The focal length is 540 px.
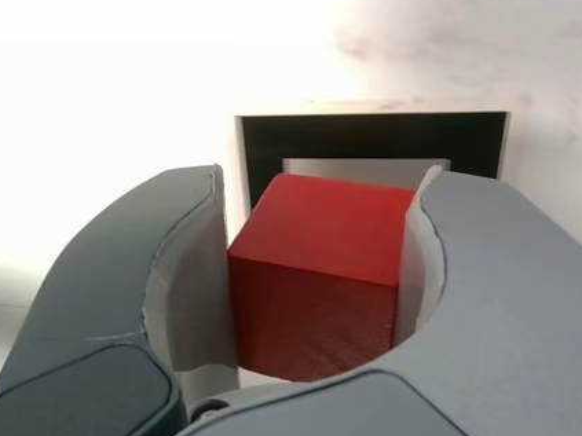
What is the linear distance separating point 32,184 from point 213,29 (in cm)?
11.8

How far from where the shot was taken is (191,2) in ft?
0.62

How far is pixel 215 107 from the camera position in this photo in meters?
0.21

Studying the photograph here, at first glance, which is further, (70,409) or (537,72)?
(537,72)

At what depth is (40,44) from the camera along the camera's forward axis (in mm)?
206

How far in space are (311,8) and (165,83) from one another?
63mm

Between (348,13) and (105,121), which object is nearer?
(348,13)

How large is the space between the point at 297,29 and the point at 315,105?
0.093 ft

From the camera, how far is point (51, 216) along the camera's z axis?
0.25 metres

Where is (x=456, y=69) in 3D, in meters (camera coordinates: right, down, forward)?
(0.056, -0.051, 0.191)

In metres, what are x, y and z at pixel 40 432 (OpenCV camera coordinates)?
(-0.031, 0.026, 0.062)

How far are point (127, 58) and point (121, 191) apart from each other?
62 millimetres

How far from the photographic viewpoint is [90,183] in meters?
0.24

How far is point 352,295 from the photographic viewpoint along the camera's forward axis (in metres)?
0.12

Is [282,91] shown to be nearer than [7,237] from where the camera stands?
Yes

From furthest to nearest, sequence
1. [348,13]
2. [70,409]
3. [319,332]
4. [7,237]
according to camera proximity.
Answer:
[7,237] > [348,13] > [319,332] > [70,409]

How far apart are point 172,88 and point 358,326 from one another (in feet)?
0.43

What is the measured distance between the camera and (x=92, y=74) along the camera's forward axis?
210mm

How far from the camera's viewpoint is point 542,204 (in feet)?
0.70

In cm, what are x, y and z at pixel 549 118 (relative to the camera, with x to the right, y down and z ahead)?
(8.9, -3.4, 19.6)

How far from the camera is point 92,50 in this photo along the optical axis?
0.20m

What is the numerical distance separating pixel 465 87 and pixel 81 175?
16.2 cm

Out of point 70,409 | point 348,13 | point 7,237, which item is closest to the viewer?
point 70,409
